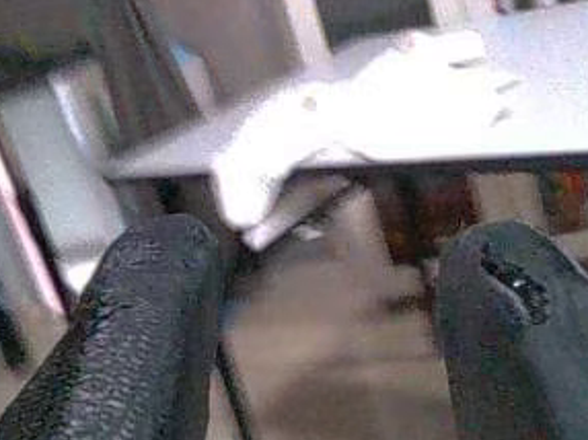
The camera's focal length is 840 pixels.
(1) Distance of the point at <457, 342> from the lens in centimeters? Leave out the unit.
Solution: 8.8
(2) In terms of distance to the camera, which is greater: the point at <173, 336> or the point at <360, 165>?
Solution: point at <360, 165>
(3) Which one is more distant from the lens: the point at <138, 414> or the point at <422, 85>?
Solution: point at <422, 85>
